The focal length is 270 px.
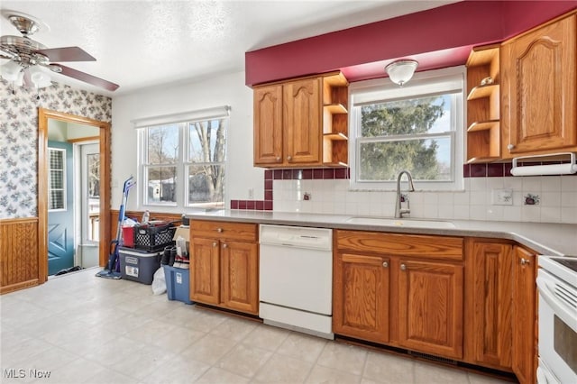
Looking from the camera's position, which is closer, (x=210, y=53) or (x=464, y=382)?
(x=464, y=382)

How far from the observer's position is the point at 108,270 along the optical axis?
3.67 meters

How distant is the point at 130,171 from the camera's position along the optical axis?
3.96 m

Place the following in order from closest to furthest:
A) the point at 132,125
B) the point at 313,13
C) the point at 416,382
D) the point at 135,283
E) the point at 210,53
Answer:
the point at 416,382
the point at 313,13
the point at 210,53
the point at 135,283
the point at 132,125

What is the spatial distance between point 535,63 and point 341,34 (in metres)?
1.33

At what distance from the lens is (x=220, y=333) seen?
7.09 feet

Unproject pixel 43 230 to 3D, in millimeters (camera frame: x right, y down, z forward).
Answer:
(-2987, 468, 3293)

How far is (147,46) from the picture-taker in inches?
101

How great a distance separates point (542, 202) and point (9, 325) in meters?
4.33

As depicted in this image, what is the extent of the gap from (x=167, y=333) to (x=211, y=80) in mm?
2769

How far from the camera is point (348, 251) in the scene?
6.46 ft

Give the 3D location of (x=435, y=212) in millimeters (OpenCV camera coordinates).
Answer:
(1252, 172, 2293)

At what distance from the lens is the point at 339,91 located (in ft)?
8.49

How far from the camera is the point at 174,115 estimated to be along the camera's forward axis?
3527 millimetres

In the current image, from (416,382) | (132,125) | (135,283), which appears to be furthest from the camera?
(132,125)

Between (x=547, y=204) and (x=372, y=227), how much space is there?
1.32 metres

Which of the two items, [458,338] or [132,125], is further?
[132,125]

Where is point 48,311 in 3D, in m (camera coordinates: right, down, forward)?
(-2.25, 1.12, 2.53)

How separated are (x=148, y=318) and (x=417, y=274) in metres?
2.25

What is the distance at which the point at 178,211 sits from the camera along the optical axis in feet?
11.9

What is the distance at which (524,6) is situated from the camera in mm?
1678

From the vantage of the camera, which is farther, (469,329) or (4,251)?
(4,251)

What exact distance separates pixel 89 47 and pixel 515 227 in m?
3.84
